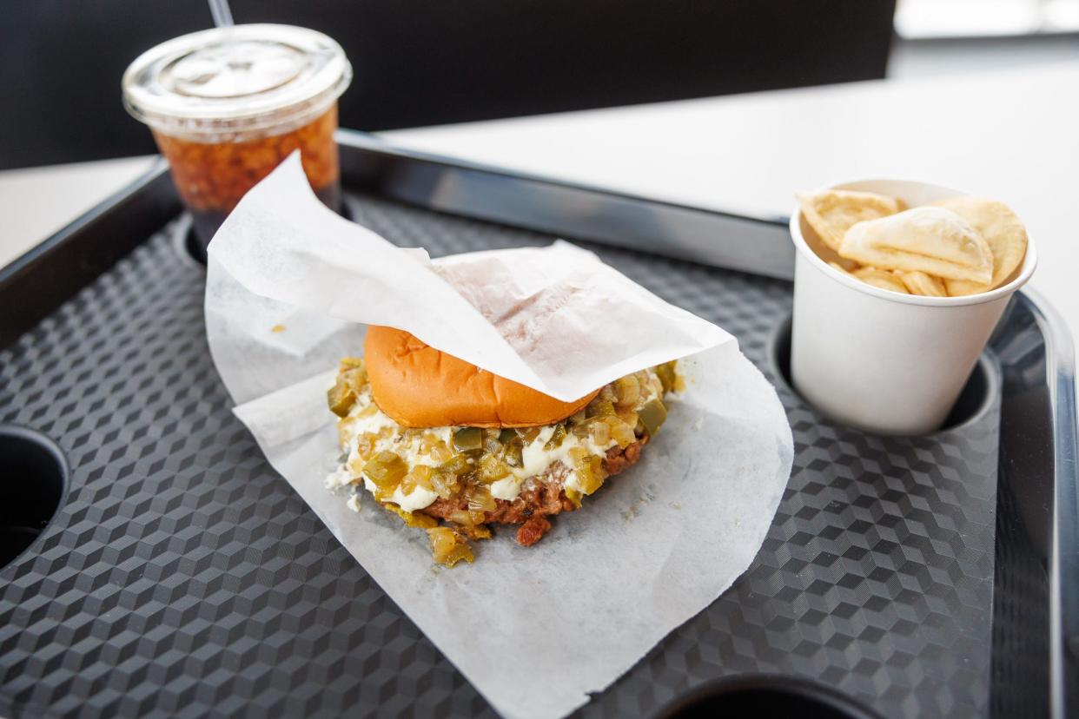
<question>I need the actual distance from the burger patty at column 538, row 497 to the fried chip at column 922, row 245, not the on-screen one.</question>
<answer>It's about 16 centimeters.</answer>
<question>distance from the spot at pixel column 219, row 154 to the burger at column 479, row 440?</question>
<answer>It's about 19 centimeters.</answer>
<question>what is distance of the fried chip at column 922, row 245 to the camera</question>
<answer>Estimated at 41 centimeters.</answer>
